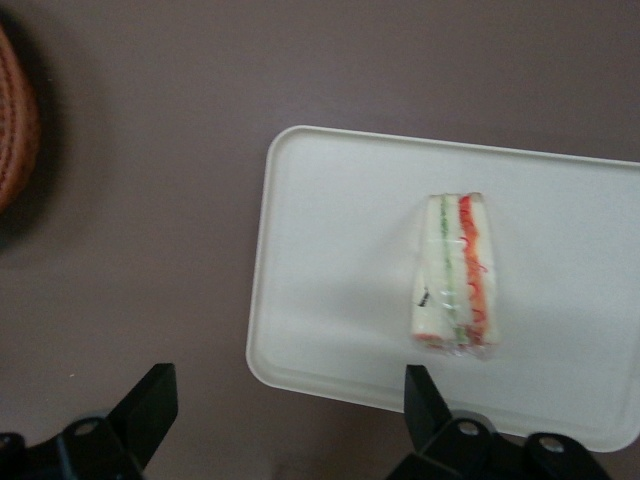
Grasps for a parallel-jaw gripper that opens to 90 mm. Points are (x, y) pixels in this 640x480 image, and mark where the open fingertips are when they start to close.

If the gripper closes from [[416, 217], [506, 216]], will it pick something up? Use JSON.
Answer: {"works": false, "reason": "slips"}

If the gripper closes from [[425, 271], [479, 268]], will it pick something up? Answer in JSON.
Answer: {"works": false, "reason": "too_narrow"}

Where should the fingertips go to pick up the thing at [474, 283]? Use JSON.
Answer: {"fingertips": [[409, 272], [498, 275]]}

